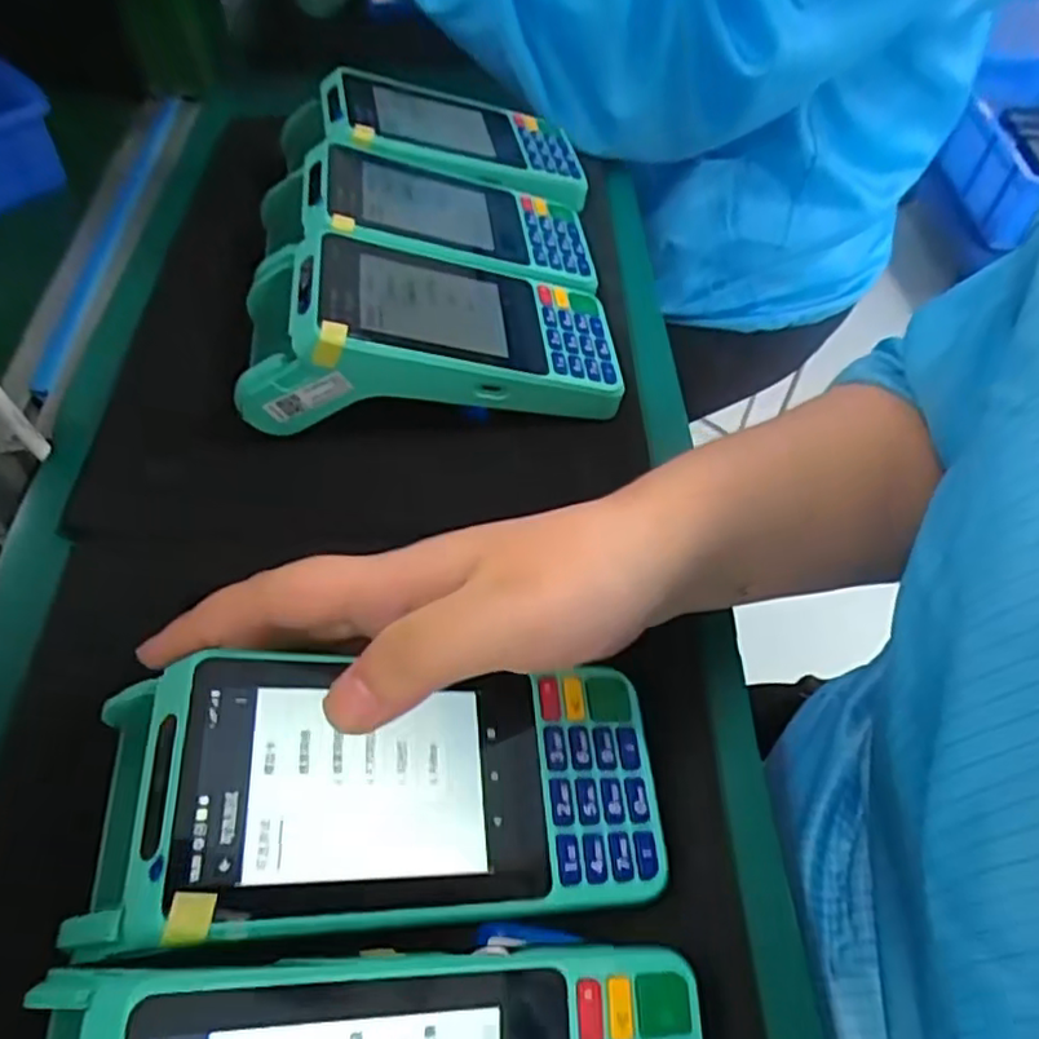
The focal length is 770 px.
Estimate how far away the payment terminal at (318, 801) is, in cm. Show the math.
Edges: (61, 927), (667, 862)
Real size ≈ 18.3 cm
Size in pixels = √((667 − 61)² + (927 − 862)²) = 609 px
Depth = focal length × real size / size in pixels = 770 × 18.3 / 609 = 23.1 cm
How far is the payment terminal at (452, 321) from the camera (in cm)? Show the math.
Edges: (235, 392), (622, 375)
Real size ≈ 17.9 cm
Size in pixels = √((622 − 235)² + (392 − 375)²) = 387 px
Depth = focal length × real size / size in pixels = 770 × 17.9 / 387 = 35.6 cm
